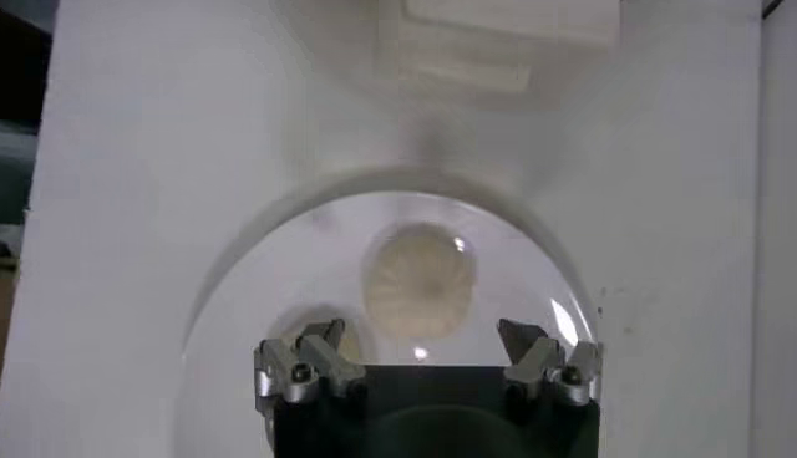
Estimate the baozi at (421,280)'s real width, not how big it looks in the image. I need it in centimetres. ~8.6 cm
Please report the distance between the lens and the baozi at (421,280). I need it in centimetres. ~31.1 cm
